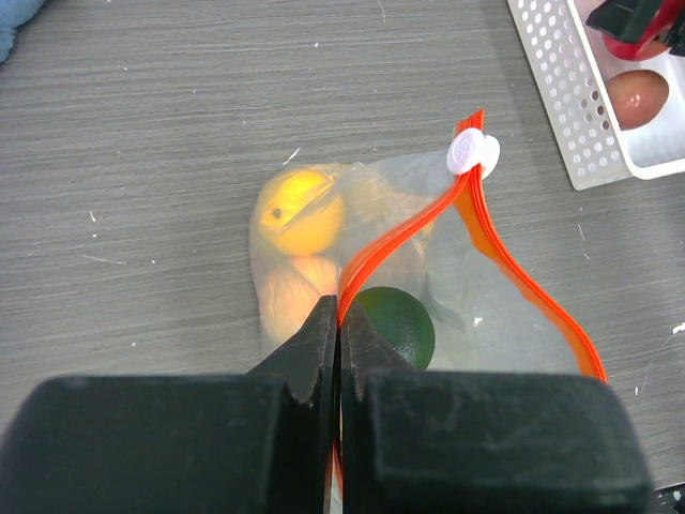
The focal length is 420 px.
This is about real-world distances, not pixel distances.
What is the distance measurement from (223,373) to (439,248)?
233 mm

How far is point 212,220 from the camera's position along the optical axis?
0.385m

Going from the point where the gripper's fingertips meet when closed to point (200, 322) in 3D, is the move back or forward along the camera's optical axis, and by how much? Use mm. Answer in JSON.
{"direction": "forward", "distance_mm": 222}

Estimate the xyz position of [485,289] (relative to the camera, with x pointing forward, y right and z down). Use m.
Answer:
(0.415, 0.141, 0.031)

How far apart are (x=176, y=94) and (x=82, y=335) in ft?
0.769

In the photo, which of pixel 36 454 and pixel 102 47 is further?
pixel 102 47

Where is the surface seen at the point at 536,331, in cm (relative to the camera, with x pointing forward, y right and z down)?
(41.6, 19.3, 7.2)

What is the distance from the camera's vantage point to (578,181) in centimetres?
43.6

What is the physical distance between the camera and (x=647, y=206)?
458 millimetres

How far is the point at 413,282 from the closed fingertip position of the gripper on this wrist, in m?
0.256

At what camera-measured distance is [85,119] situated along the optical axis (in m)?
0.381

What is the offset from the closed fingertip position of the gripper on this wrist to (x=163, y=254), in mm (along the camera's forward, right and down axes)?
(225, -158, -21)

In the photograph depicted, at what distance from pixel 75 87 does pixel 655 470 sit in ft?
2.209

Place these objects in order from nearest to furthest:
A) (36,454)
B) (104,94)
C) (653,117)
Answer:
1. (36,454)
2. (104,94)
3. (653,117)

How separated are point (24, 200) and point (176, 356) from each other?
7.50 inches

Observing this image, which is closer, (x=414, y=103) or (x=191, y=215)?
(x=191, y=215)

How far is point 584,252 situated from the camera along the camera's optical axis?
0.438 metres

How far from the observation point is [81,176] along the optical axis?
1.225ft

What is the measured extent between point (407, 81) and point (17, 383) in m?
0.452

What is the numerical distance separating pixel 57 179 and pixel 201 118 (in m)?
0.138

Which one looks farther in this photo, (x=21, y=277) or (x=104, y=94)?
(x=104, y=94)

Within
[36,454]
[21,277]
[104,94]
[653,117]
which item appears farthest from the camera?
[653,117]

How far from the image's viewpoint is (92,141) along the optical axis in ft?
1.243

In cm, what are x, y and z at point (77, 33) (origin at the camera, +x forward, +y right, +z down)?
(39.1, -25.0, -21.2)

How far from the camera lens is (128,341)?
0.360m

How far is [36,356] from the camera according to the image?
347 millimetres

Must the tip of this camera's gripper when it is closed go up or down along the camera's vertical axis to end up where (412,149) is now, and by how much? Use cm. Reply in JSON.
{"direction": "up", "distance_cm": 12.8}
